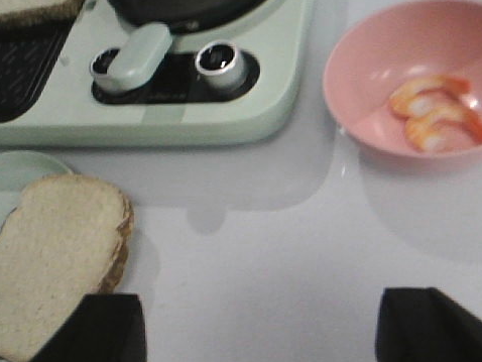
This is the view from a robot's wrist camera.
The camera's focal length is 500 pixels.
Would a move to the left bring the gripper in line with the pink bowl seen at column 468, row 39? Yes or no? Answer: no
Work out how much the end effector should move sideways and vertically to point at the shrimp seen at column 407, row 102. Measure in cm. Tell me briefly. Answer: 10.5 centimetres to the right and 0.8 centimetres up.
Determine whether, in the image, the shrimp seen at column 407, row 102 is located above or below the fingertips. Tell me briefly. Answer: The shrimp seen at column 407, row 102 appears above the fingertips in the image.
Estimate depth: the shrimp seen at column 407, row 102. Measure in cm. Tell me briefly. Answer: 34.4 centimetres or so.
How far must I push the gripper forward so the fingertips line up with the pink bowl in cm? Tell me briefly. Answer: Around 25.3 centimetres to go.
